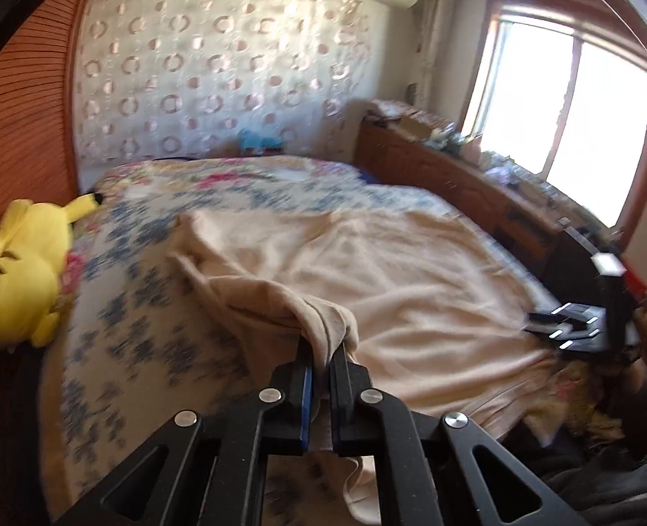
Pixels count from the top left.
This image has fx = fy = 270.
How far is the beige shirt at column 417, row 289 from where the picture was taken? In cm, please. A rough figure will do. 30 cm
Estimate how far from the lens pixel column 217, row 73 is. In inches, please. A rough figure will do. 60 in
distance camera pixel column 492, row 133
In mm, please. 1634 mm
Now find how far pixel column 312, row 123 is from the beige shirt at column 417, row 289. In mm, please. 2131 mm
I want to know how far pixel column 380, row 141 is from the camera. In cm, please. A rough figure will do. 207 cm
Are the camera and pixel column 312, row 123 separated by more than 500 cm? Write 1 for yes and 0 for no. 0
